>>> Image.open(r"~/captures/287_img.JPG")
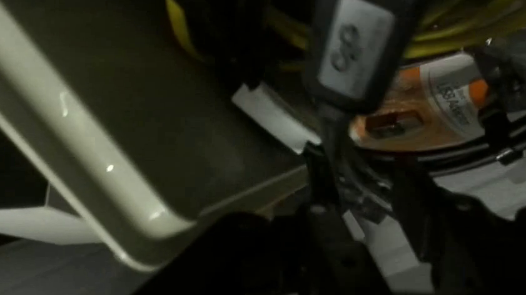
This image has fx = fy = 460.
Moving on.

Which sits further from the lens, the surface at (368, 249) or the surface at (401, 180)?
the surface at (401, 180)
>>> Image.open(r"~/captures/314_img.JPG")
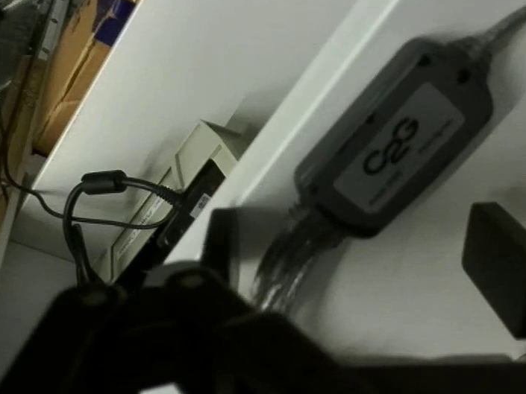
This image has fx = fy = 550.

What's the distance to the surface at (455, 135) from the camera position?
roughly 148 millimeters
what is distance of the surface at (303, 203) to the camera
roughly 155 millimeters
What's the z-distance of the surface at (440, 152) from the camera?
roughly 149 millimeters
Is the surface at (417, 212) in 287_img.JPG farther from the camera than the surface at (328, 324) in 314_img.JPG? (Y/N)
N
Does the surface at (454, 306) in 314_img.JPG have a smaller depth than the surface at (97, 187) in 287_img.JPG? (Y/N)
N
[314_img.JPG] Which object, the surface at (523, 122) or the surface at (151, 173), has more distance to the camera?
the surface at (151, 173)
